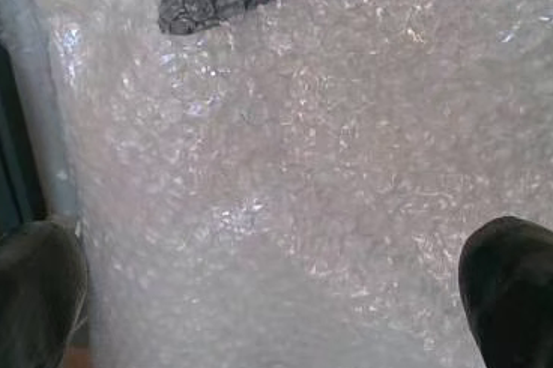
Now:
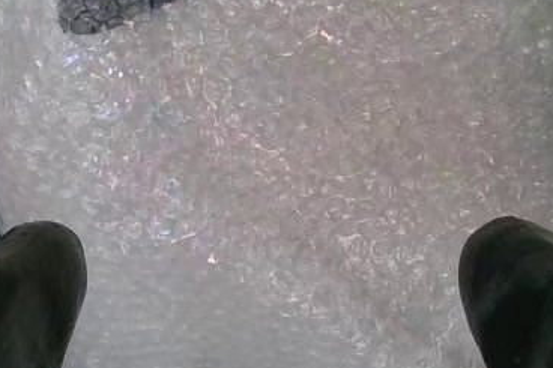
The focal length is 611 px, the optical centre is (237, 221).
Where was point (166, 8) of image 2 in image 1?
[259, 9]
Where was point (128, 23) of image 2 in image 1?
[223, 23]
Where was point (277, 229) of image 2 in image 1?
[353, 224]
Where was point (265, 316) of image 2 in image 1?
[335, 309]
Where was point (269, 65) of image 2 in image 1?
[355, 63]
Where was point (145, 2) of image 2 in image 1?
[240, 4]
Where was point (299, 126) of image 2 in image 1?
[381, 123]
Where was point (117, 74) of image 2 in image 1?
[210, 72]
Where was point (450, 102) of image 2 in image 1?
[530, 100]
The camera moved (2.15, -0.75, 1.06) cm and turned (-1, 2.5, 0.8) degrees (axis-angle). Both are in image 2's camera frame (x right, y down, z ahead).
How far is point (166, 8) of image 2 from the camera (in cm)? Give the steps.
In image 1: (259, 9)
Lens distortion: small
Corrected for the turn = (259, 9) rotated by (1, -2.5, -0.8) degrees = (229, -3)
Shift in x = 229 - 166 = 63 px
Pixels from centre = 229 - 237 = -8 px
Depth = (focal length * move right - pixels from centre * move ahead) / shift = (611 * 2.15 - (-8) * 1.06) / 63 = (1313.65 - (-8.48)) / 63 = 1322.13 / 63 = 21.0 cm
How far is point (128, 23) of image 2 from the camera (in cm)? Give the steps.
In image 1: (223, 23)
Lens distortion: small
Corrected for the turn = (223, 23) rotated by (1, -2.5, -0.8) degrees = (193, 11)
Shift in x = 193 - 128 = 65 px
Pixels from centre = 193 - 237 = -44 px
Depth = (focal length * move right - pixels from centre * move ahead) / shift = (611 * 2.15 - (-44) * 1.06) / 65 = (1313.65 - (-46.64)) / 65 = 1360.29 / 65 = 20.9 cm
